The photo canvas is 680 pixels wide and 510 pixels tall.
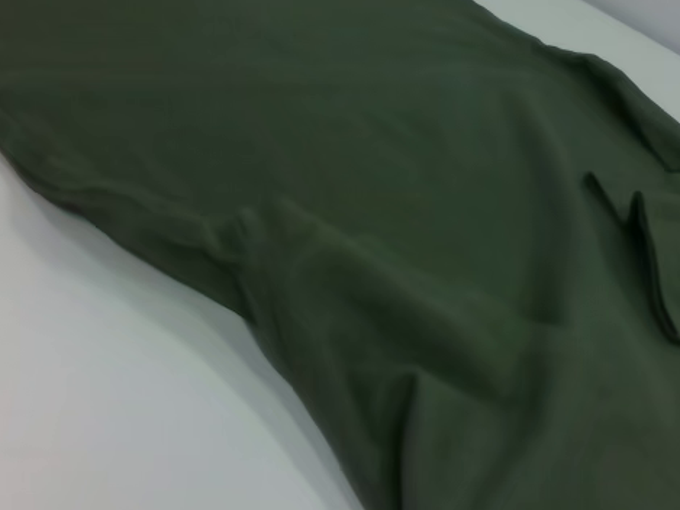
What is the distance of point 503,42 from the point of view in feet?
2.386

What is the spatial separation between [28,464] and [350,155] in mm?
259

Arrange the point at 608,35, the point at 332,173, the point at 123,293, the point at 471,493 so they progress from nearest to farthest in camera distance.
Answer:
the point at 471,493, the point at 123,293, the point at 332,173, the point at 608,35

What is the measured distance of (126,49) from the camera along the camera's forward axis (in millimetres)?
465

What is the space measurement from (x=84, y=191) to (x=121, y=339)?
0.062 meters

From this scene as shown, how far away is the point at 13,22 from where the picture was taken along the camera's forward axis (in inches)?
17.60

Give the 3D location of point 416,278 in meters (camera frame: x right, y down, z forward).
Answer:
(0.029, 0.009, 0.332)

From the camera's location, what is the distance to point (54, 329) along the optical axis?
0.875 ft

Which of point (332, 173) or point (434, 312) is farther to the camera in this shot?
point (332, 173)

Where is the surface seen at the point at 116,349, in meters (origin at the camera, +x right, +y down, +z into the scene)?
(-0.068, 0.029, 0.269)

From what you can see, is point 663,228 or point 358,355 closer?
point 358,355

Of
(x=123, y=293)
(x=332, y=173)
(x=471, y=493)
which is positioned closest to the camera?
(x=471, y=493)

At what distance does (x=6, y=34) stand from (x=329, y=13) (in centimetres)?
26.9

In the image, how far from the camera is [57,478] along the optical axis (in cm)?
22.0

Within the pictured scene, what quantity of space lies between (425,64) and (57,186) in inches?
14.00

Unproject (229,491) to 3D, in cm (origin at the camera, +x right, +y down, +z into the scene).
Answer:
(-3.0, 6.4, 23.6)

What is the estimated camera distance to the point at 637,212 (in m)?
0.466

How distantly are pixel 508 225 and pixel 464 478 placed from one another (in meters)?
0.198

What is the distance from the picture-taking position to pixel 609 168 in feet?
1.800

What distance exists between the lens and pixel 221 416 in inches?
10.22

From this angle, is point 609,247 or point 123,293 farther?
point 609,247

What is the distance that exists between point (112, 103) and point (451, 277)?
174 millimetres

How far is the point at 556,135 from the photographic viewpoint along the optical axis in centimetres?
56.0
